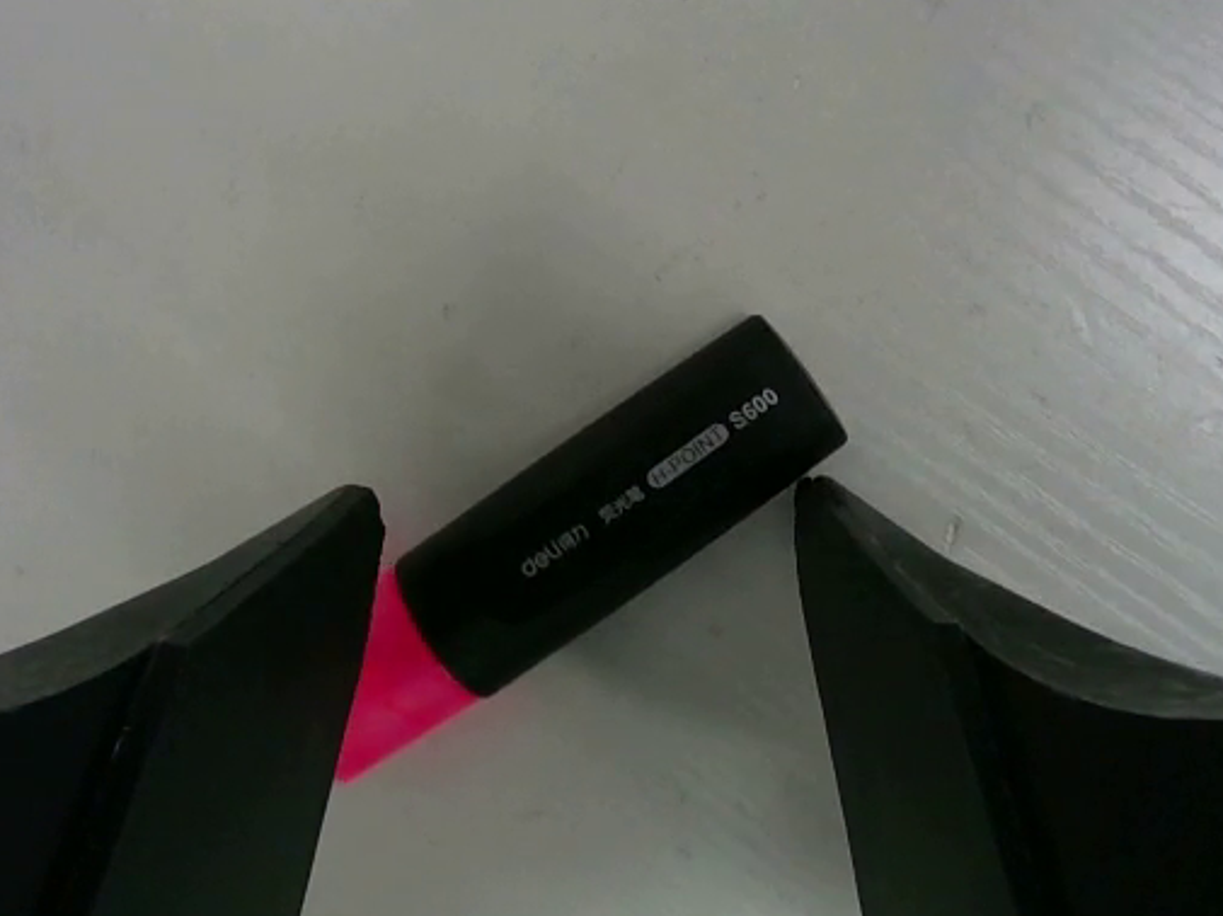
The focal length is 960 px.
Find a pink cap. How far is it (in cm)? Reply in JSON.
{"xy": [408, 696], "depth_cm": 15.4}
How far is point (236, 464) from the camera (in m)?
0.178
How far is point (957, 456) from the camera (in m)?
0.145
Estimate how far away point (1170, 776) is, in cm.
4.8
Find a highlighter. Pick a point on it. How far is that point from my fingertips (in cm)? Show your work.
Where the fingertips would meet: at (586, 502), depth ≈ 14.9 cm
Highlighter: at (606, 514), depth ≈ 14.6 cm
Ahead = object depth - fingertip depth = 14.6 - 14.9 = -0.3 cm
Right of the fingertips ≈ 0.3 cm
Down from the fingertips ≈ 0.2 cm
Distance = √(ahead² + right² + down²) = √((-0.3)² + 0.3² + 0.2²) = 0.5 cm
